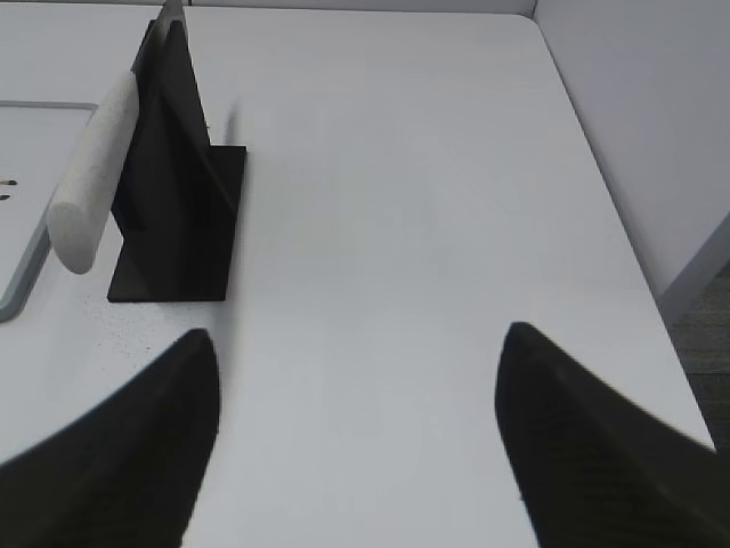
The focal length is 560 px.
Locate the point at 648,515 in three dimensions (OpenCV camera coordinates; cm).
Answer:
(3.2, 3.0, 6.4)

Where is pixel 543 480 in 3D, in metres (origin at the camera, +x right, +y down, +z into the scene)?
(0.031, 0.040, 0.099)

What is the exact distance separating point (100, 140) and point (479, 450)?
26.8 cm

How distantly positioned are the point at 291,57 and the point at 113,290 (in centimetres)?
30.8

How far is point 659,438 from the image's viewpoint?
3.02 inches

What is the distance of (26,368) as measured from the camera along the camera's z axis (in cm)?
35.5

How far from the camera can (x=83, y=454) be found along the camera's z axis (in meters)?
0.074

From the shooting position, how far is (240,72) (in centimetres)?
55.6

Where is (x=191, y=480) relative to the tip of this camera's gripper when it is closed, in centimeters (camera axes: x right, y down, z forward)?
(-3.1, 1.6, -1.8)

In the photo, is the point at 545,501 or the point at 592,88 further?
the point at 592,88

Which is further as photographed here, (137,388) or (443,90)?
(443,90)

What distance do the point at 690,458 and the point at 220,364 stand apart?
12.74 inches

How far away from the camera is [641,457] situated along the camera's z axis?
0.072 m

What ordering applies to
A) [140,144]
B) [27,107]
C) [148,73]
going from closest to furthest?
[140,144]
[148,73]
[27,107]

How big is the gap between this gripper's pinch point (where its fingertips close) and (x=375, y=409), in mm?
238

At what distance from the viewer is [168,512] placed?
0.304 ft

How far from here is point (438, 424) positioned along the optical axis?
344 millimetres

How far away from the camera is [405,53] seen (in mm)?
590

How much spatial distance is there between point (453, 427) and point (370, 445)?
52mm

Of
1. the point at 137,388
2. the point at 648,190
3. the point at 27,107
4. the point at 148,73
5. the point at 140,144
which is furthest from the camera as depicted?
the point at 27,107

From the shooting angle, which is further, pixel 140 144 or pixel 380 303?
pixel 380 303

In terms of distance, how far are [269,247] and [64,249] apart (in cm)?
18.4

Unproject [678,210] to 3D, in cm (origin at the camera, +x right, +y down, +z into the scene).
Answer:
(22.1, -3.0, 40.2)

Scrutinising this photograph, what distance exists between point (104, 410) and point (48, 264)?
372 mm

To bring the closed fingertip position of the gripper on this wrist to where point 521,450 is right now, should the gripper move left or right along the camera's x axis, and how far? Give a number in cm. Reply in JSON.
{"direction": "right", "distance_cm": 3.1}

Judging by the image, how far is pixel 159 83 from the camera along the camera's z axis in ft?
1.126

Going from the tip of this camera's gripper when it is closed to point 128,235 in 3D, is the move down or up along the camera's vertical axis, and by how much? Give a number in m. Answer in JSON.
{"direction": "up", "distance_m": 0.036}
